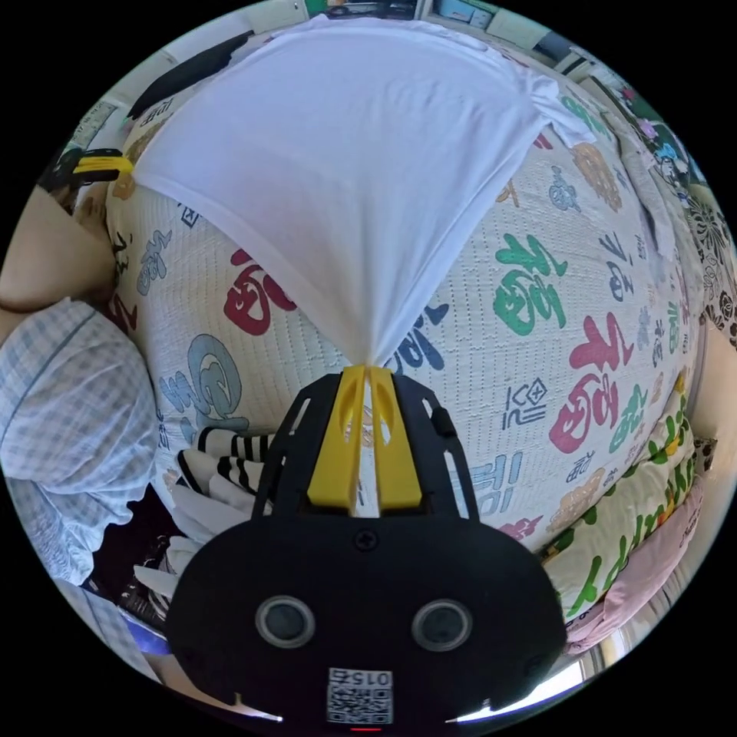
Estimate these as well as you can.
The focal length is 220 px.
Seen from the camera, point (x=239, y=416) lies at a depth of 21 cm.
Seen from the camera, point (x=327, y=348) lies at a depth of 19 cm.
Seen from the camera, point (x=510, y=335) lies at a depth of 18 cm.
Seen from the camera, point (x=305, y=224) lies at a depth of 16 cm.
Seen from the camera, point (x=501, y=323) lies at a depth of 17 cm.
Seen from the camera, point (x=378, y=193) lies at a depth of 15 cm.
